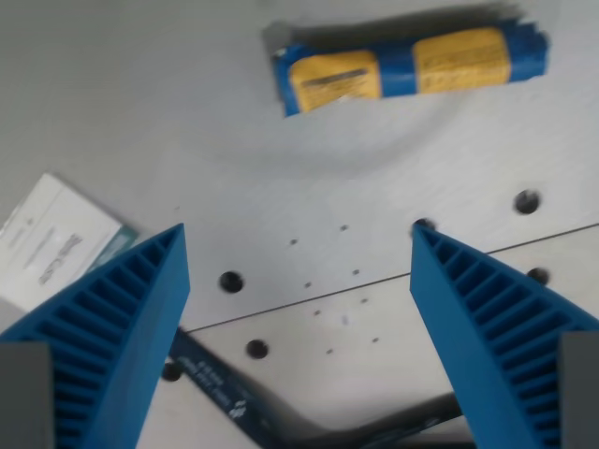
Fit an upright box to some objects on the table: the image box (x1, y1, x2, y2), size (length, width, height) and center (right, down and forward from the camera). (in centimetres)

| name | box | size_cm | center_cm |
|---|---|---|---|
| blue and yellow package | [274, 22, 548, 116] | [15.0, 3.6, 3.3] | [6.2, -9.5, 33.3] |

